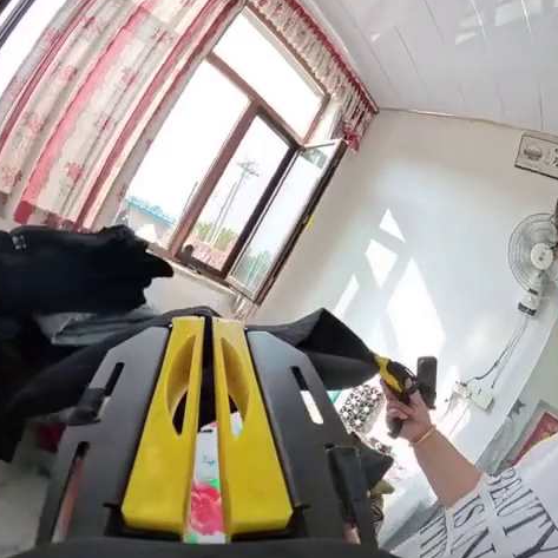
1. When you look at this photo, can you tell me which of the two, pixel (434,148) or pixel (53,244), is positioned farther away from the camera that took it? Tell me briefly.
Probably pixel (434,148).
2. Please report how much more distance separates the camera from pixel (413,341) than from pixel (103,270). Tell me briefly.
1.86 metres farther.
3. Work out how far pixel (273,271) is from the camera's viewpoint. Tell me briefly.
Pixel (273,271) sits about 3.24 metres away.
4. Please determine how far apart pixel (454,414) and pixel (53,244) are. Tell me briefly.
approx 2.69 metres
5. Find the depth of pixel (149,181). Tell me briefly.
Maybe 2.31 metres.
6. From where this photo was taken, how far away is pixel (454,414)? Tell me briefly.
The depth is 2.24 metres.
